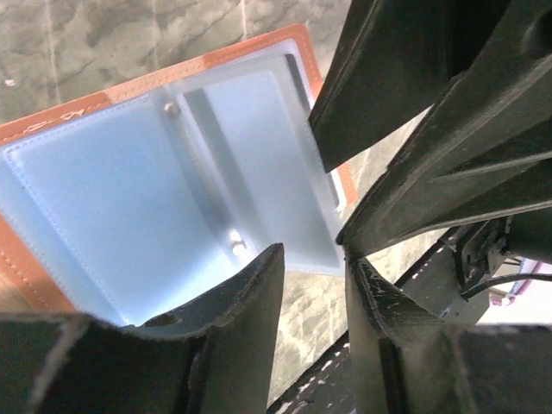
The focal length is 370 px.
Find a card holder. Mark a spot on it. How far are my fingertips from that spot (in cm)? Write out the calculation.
Where the fingertips would meet: pixel (313, 253), depth ≈ 14.9 cm
Card holder: pixel (145, 196), depth ≈ 15.2 cm
Ahead = object depth - fingertip depth = 15.2 - 14.9 = 0.3 cm
Right of the fingertips ≈ -6.9 cm
Down from the fingertips ≈ -2.3 cm
Distance = √(ahead² + right² + down²) = √(0.3² + (-6.9)² + (-2.3)²) = 7.3 cm
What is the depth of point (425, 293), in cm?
32.3
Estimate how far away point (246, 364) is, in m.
0.077
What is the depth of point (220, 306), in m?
0.085
